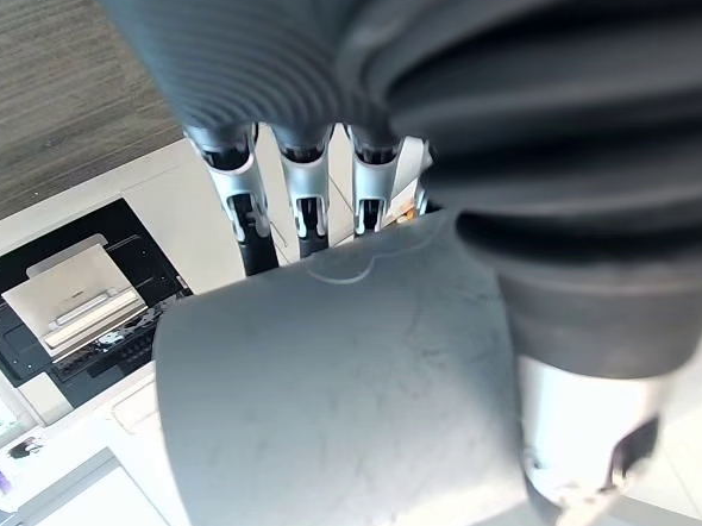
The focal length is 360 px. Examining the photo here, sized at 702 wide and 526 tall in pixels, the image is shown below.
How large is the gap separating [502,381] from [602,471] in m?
0.024

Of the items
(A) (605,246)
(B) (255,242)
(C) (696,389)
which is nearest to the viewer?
(A) (605,246)

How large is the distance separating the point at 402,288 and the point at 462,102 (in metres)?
0.048

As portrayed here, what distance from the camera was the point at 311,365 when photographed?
8.7 centimetres

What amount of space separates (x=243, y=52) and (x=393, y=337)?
6.7 cm

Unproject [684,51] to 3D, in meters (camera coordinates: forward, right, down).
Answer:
(0.040, 0.038, -0.024)

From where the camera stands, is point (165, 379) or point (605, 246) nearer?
point (605, 246)

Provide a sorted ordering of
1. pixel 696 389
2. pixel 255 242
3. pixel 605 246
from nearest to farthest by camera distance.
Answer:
pixel 605 246, pixel 696 389, pixel 255 242

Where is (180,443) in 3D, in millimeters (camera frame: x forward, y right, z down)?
(76, -36, 38)

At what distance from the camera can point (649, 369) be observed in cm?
5.4

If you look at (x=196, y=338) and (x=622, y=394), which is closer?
(x=622, y=394)

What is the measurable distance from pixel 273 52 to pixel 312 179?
0.086 meters

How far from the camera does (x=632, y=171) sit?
0.144 feet

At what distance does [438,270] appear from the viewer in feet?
0.295

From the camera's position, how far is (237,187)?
127 millimetres

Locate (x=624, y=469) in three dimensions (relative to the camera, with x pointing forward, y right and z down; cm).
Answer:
(6.0, 4.8, 3.6)

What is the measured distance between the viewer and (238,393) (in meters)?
0.084

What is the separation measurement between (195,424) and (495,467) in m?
0.066

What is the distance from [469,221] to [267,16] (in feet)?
0.148

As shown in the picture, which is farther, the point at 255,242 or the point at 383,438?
the point at 255,242

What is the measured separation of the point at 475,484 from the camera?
76 millimetres

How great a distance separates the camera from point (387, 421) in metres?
0.081

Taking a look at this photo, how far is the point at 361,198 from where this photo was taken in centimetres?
15.7
